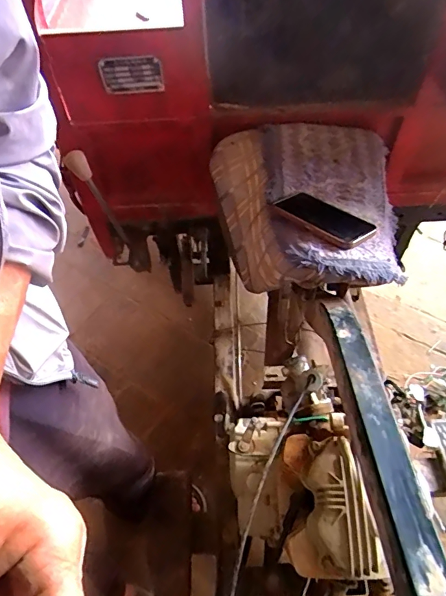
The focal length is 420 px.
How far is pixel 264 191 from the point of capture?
72.7 centimetres

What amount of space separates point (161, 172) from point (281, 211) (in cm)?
30.0

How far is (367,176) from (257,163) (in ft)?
0.638

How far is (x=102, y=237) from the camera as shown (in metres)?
1.044

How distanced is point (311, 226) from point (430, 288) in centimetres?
98.6

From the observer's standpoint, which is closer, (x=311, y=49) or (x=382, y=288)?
(x=311, y=49)

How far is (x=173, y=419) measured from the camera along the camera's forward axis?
1.220 metres

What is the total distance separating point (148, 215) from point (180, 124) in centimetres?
24.1

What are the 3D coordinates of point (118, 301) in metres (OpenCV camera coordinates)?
(-0.366, 0.013, 1.488)

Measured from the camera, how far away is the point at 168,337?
1397 millimetres

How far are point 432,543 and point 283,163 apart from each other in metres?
0.590

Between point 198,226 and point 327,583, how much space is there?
2.509ft

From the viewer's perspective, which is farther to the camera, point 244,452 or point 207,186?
point 207,186

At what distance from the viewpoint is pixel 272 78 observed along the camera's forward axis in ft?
2.282

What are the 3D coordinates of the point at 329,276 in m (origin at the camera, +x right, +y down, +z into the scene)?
(0.150, -0.030, 0.596)

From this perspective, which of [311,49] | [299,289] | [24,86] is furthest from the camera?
[299,289]

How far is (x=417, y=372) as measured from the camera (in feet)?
4.192

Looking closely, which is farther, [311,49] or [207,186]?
[207,186]

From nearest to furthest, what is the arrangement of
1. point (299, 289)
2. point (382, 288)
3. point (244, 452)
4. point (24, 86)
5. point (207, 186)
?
point (24, 86)
point (299, 289)
point (244, 452)
point (207, 186)
point (382, 288)

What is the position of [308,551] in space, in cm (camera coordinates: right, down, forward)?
(10.7, 31.9, 53.2)

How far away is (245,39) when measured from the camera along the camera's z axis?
2.298 ft

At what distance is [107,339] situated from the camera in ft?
4.547

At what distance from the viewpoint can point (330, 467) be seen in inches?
20.72
